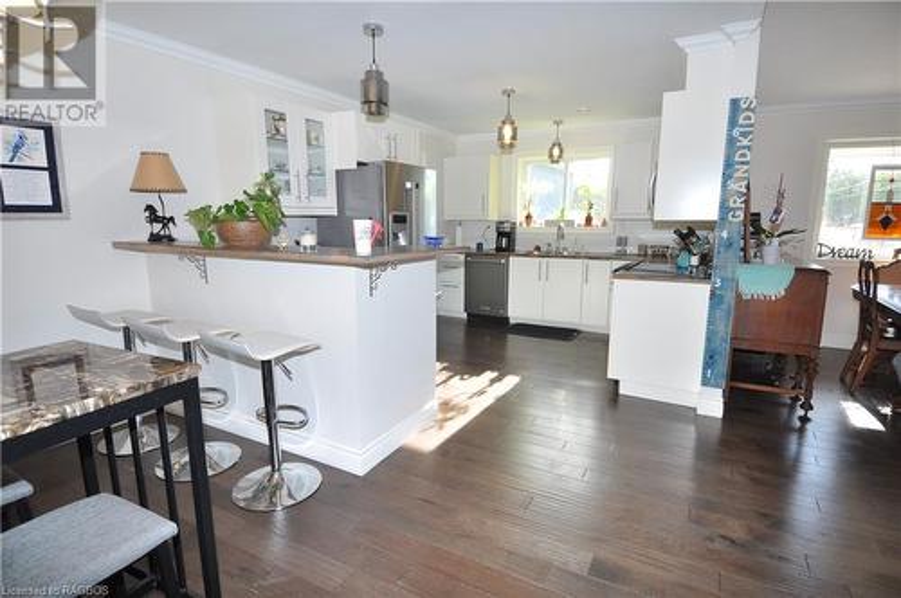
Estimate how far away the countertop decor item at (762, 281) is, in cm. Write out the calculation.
Edge pixels: (736, 277), (793, 277)
Actual size ~ 36.7 cm
Apparent size = 793 - 736 = 57 px
Focal length ~ 460 px
Distance = focal length * actual size / apparent size = 460 * 36.7 / 57 = 296.2 cm
